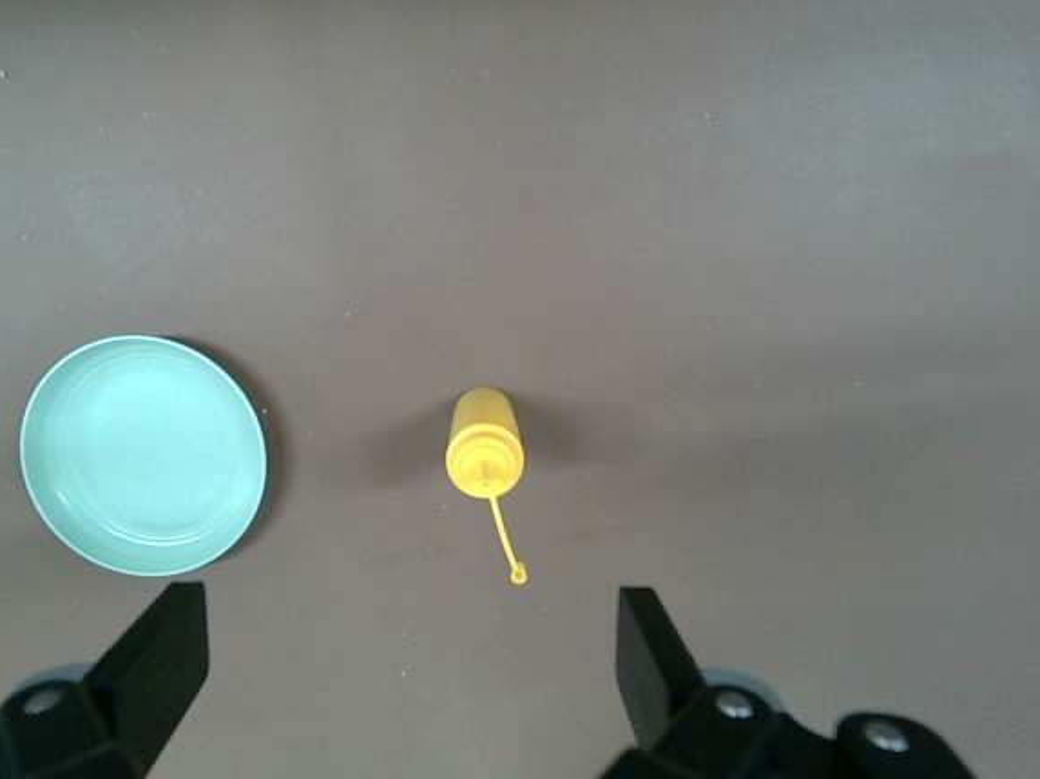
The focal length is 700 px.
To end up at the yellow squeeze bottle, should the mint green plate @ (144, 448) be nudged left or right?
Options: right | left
right
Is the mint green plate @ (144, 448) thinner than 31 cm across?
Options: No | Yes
Yes
